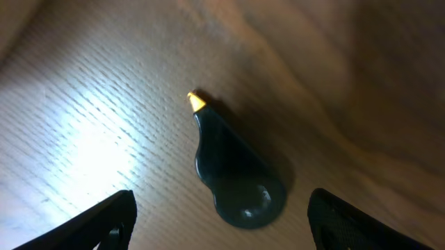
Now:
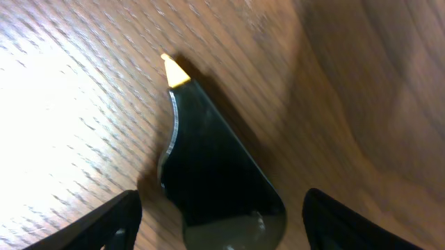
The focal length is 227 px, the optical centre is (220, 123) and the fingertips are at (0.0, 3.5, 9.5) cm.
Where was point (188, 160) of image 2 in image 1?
[210, 157]
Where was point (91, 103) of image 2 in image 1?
[151, 126]
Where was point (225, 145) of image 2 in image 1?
[234, 145]
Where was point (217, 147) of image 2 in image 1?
[228, 147]
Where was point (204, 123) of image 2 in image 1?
[217, 132]
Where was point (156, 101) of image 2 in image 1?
[188, 121]
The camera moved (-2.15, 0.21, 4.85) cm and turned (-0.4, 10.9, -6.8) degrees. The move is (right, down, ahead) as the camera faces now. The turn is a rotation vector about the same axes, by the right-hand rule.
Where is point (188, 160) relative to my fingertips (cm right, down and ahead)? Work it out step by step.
In image 1: (210, 157)
Lens distortion: small
Corrected for the turn = (210, 157) rotated by (0.4, -10.9, 6.8) degrees = (162, 152)
Disparity in x = 162 − 188 = -26 px
Pixels from centre = 162 − 220 = -58 px
Depth = (focal length × move right − pixels from centre × move ahead) ÷ disparity = (227 × (-2.15) − (-58) × 4.85) ÷ (-26) = (-488.05 − (-281.3)) ÷ (-26) = -206.75 ÷ (-26) = 8.0 cm
Right of the camera = (x − centre x) × depth ÷ focal length = (188 − 220) × 8.0 ÷ 227 = -1.1 cm
Down from the camera = (y − centre y) × depth ÷ focal length = (160 − 123) × 8.0 ÷ 227 = 1.3 cm
From the fingertips = (right, down, depth) − fingertips = (-1.1, 1.3, 8.0) − (0.0, 3.5, 9.5) = (-1.1, -2.2, -1.5) cm
Between the fingers? no
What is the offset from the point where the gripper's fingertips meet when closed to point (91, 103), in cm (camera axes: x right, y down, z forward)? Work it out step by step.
In image 1: (151, 126)
Lens distortion: small
Corrected for the turn = (151, 126) rotated by (0.4, -10.9, 6.8) degrees = (101, 113)
Disparity in x = 101 − 91 = 10 px
Pixels from centre = 101 − 220 = -119 px
Depth = (focal length × move right − pixels from centre × move ahead) ÷ disparity = (227 × (-2.15) − (-119) × 4.85) ÷ 10 = (-488.05 − (-577.15)) ÷ 10 = 89.1 ÷ 10 = 8.9 cm
Right of the camera = (x − centre x) × depth ÷ focal length = (91 − 220) × 8.9 ÷ 227 = -5.1 cm
Down from the camera = (y − centre y) × depth ÷ focal length = (103 − 123) × 8.9 ÷ 227 = -0.8 cm
From the fingertips = (right, down, depth) − fingertips = (-5.1, -0.8, 8.9) − (0.0, 3.5, 9.5) = (-5.1, -4.3, -0.6) cm
Between the fingers? no
